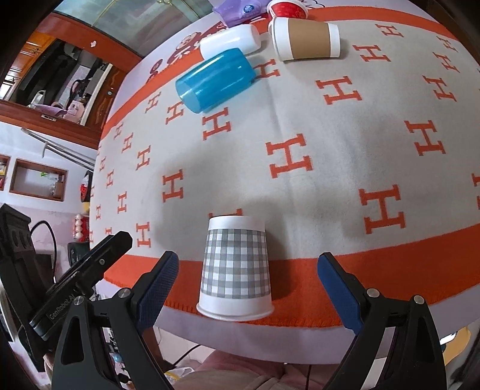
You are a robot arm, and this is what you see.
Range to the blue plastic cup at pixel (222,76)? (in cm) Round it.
approximately 20 centimetres
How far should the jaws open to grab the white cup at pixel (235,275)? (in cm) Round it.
approximately 6 centimetres
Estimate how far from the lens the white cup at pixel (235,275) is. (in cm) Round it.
approximately 14 centimetres
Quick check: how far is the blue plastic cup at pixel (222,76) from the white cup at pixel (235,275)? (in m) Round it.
approximately 0.24 metres
